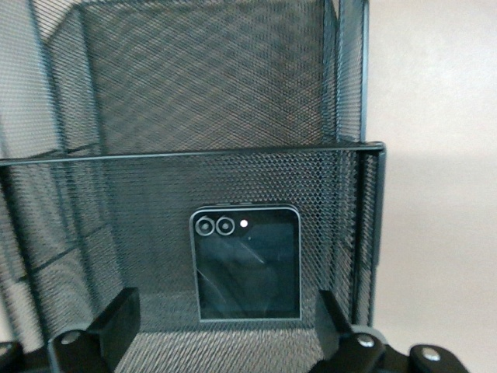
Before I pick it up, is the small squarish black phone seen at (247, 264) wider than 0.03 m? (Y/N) Y
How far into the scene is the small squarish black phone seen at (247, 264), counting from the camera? About 0.208 m
